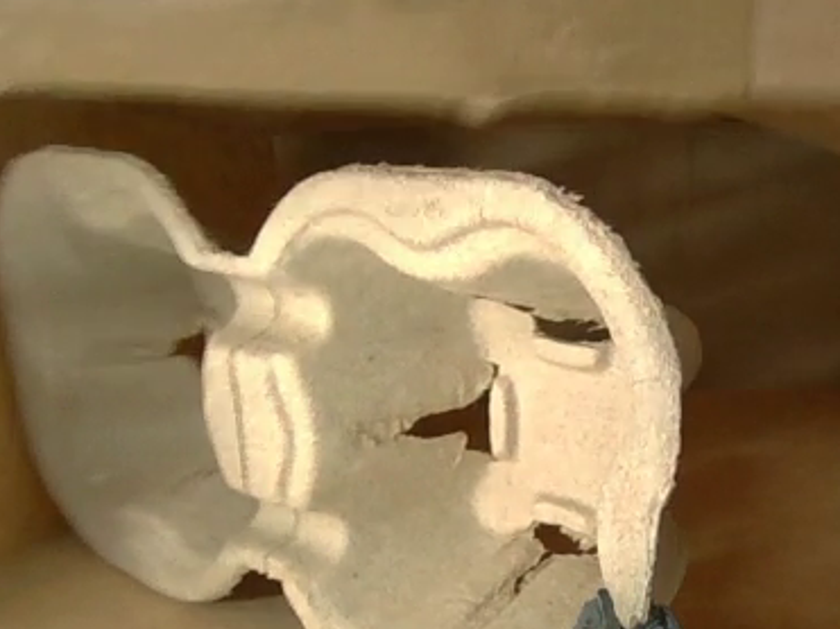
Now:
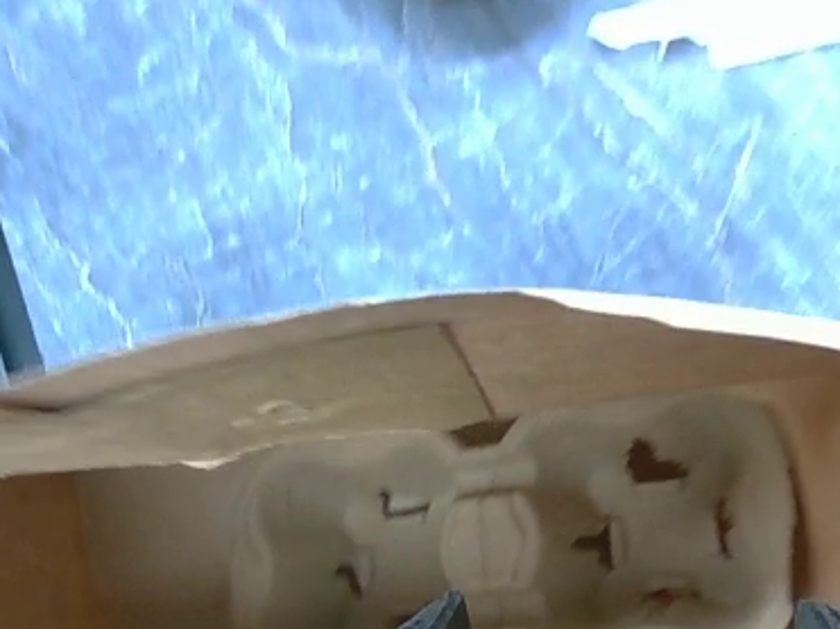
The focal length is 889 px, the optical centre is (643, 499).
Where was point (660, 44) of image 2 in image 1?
out of view
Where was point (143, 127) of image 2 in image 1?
out of view
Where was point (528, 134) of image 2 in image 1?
out of view
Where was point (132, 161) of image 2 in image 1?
out of view
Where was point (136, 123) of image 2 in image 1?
out of view
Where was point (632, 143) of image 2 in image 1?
out of view
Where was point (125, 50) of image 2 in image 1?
out of view
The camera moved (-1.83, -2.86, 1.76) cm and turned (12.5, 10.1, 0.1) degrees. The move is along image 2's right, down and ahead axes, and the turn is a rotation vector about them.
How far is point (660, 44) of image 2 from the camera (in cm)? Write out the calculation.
Match in image 1: out of view, so can't triangulate
Depth by eye ≈ 40.5 cm
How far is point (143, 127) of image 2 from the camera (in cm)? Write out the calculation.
Match in image 1: out of view, so can't triangulate
Depth by eye ≈ 37.8 cm
